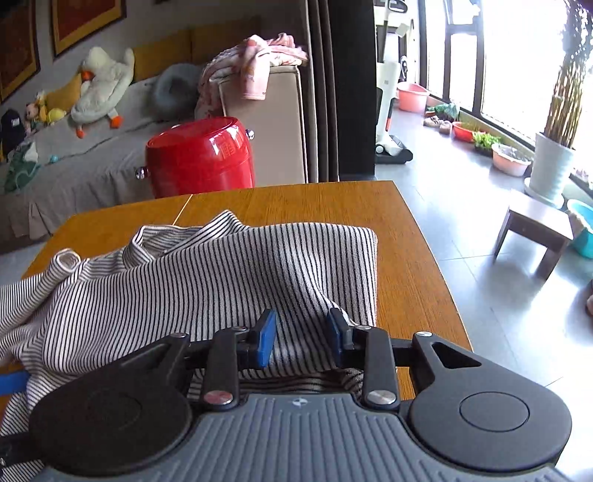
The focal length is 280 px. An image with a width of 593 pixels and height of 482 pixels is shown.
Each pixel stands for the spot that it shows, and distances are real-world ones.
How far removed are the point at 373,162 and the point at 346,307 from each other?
1409mm

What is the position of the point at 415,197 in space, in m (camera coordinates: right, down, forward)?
(0.592, -0.280, 1.308)

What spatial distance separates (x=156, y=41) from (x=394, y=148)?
5.253 feet

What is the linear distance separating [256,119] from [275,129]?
0.06 m

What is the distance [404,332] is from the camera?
17.3 centimetres

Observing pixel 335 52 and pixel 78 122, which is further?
pixel 78 122

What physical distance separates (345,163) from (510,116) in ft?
5.97

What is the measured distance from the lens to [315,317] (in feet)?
0.50

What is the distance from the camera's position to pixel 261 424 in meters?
0.05

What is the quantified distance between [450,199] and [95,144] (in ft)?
6.73

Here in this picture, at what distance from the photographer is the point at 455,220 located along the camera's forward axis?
114.5 centimetres

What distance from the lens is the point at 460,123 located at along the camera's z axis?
84.18 inches

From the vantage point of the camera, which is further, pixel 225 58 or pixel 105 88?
pixel 105 88

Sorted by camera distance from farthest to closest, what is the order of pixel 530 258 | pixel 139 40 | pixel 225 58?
pixel 139 40 > pixel 530 258 > pixel 225 58

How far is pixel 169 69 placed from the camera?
3.401 ft

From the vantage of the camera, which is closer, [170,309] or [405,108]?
[170,309]

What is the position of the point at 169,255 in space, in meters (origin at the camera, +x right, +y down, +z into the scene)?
(-0.103, 0.003, 0.202)

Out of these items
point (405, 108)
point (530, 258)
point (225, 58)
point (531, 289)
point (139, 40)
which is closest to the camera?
point (225, 58)

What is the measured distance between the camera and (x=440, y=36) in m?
2.27

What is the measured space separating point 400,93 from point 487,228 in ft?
8.19

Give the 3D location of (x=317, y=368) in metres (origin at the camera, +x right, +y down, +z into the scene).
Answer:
(0.009, 0.060, 0.134)

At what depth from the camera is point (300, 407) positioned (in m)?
0.05

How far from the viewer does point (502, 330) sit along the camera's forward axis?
70.1 centimetres
